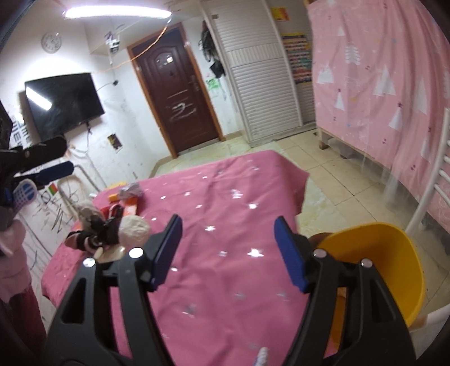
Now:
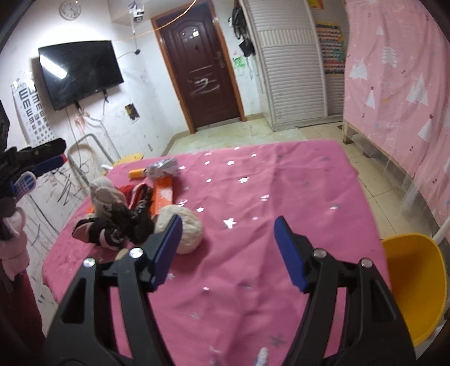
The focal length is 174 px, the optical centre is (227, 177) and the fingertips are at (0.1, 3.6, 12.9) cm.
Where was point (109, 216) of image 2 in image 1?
[89, 225]
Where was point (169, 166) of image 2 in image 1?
[134, 188]
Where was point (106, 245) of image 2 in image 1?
[89, 248]
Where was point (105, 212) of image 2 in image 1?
[87, 223]
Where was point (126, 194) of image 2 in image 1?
[105, 213]
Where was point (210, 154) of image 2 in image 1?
[168, 177]
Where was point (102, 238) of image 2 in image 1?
[86, 243]
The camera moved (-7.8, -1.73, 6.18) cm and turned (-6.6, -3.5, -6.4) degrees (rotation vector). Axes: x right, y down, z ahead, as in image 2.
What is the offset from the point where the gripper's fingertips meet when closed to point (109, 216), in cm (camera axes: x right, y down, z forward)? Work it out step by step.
Match in image 1: (89, 225)
Lens distortion: too large to triangulate
Depth ≈ 21.0 cm
Right of the camera ≈ -17.6 cm
Down from the camera ≈ 5.7 cm
From the fingertips = (right, down, depth) − fingertips = (-17.6, 5.7, 21.0) − (0.1, 3.6, 12.9) = (-17.7, 2.1, 8.1) cm
Would the fingertips close on that exact spot? no
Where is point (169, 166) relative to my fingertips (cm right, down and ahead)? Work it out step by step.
Match in image 1: (134, 188)
Lens distortion: too large to triangulate
Depth ≈ 27.0 cm
Right of the camera ≈ -9.4 cm
Down from the camera ≈ -1.8 cm
From the fingertips = (right, down, depth) − fingertips = (-9.4, -1.8, 27.0) − (0.1, 3.6, 12.9) = (-9.5, -5.4, 14.1) cm
Would the fingertips close on that exact spot? no
